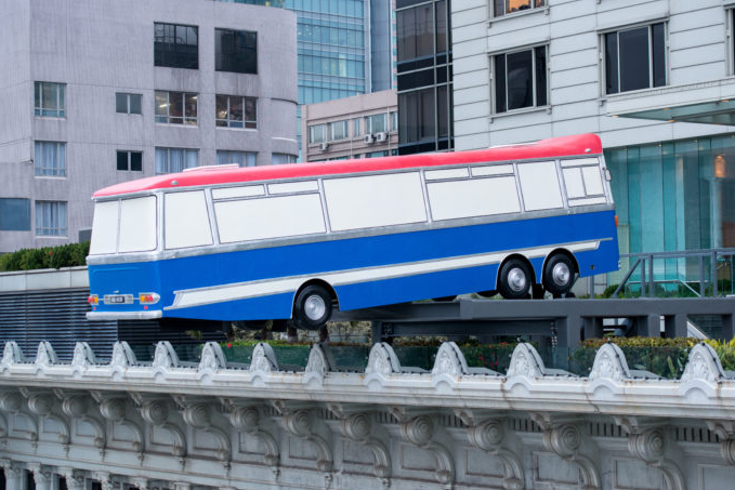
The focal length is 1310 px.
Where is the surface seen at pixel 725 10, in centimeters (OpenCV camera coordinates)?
(1064, -698, 3898)

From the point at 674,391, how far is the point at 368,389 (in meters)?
8.63

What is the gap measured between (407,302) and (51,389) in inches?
762

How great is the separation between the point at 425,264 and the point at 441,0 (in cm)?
2985

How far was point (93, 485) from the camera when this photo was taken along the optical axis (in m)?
46.8

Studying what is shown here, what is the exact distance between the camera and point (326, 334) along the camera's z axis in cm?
3650

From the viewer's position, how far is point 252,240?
27912 mm

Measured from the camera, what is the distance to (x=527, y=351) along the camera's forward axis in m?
26.0

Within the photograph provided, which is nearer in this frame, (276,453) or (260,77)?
(276,453)

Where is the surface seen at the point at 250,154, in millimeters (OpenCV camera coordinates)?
(-6773, -5268, 76330)

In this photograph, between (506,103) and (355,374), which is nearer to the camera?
(355,374)

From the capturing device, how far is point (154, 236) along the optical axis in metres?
27.5

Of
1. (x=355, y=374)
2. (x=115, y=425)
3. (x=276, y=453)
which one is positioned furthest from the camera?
(x=115, y=425)

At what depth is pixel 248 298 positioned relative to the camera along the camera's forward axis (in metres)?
27.7

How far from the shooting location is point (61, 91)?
68.1 m

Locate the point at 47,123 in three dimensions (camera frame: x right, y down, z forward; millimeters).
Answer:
(-16370, -6194, 67467)

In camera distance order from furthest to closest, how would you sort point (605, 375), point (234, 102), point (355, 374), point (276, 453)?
point (234, 102) > point (276, 453) > point (355, 374) > point (605, 375)

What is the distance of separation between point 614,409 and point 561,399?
1.24m

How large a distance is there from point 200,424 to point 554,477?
12.8 metres

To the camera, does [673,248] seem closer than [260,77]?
Yes

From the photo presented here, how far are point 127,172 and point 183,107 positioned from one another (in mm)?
5243

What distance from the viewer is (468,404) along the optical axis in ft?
90.9

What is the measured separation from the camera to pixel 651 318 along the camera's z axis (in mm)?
30370
